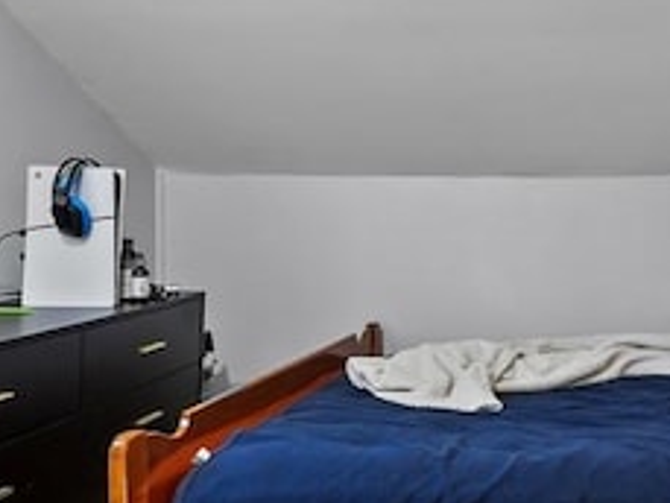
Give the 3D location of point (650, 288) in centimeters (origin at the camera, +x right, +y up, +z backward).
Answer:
(109, -13, -330)

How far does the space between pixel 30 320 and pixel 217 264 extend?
1275mm

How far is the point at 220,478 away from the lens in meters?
1.92

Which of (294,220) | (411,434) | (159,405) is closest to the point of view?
(411,434)

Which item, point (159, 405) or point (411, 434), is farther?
point (159, 405)

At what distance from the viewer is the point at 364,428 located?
2085 millimetres

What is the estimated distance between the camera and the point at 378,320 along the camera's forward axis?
359 cm

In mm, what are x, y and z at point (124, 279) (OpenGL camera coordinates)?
(-559, -73, -2941)

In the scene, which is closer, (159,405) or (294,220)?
(159,405)

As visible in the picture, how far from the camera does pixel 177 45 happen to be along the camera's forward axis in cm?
310

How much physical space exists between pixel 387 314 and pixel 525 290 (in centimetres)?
50

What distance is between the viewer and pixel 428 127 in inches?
128

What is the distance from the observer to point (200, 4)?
2908mm

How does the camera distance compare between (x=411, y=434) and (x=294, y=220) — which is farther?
(x=294, y=220)

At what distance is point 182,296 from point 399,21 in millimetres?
995

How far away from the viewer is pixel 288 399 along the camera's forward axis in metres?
2.67

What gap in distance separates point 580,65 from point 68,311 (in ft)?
5.09

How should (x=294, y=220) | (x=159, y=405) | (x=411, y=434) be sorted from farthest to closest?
(x=294, y=220) → (x=159, y=405) → (x=411, y=434)

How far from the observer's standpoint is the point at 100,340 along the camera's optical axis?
2534mm

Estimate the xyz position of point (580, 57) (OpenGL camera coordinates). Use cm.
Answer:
(72, 57, -282)

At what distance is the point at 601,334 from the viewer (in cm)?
324

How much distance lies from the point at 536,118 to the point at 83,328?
1.50m

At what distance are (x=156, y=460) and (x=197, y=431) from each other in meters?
0.20
